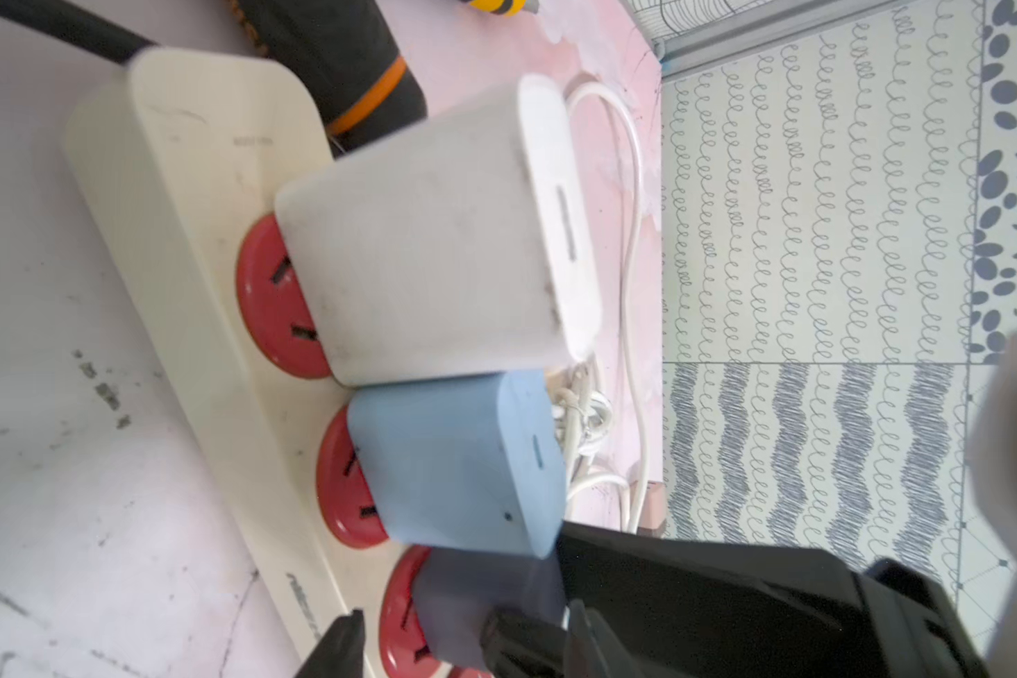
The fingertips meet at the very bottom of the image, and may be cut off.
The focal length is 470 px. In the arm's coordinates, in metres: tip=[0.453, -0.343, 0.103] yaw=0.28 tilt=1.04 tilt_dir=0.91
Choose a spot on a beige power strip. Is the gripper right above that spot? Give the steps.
Beige power strip: at (192, 137)
Going straight down, the gripper lands at: (353, 601)
Offset right in the picture ≈ -0.041 m
Offset up in the picture ≈ 0.094 m
Picture right, in the arm's axes = (cos(yaw), sin(yaw)) = (cos(0.28), sin(0.28)) = (0.961, 0.276)
Picture up, in the arm's axes = (-sin(yaw), cos(yaw)) = (-0.276, 0.961)
Move = offset right × picture right + offset up × picture up = -0.041 × (0.961, 0.276) + 0.094 × (-0.276, 0.961) = (-0.065, 0.079) m
Goal = tip + move = (0.453, -0.343) + (-0.065, 0.079) = (0.388, -0.264) m
Length of the move = √((-0.065)² + 0.079²) = 0.102 m
Lined up (within 0.02 m)? 0.102 ≥ 0.02, so no
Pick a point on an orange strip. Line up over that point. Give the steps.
Orange strip: at (382, 88)
Going straight down, the gripper lands at: (353, 601)
Offset right in the picture ≈ 0.014 m
Offset up in the picture ≈ 0.134 m
Picture right, in the arm's axes = (cos(yaw), sin(yaw)) = (cos(0.28), sin(0.28)) = (0.961, 0.276)
Picture up, in the arm's axes = (-sin(yaw), cos(yaw)) = (-0.276, 0.961)
Move = offset right × picture right + offset up × picture up = 0.014 × (0.961, 0.276) + 0.134 × (-0.276, 0.961) = (-0.024, 0.133) m
Goal = tip + move = (0.453, -0.343) + (-0.024, 0.133) = (0.429, -0.210) m
Length of the move = √((-0.024)² + 0.133²) = 0.135 m
Lined up before moving (within 0.02 m)? 0.135 ≥ 0.02, so no
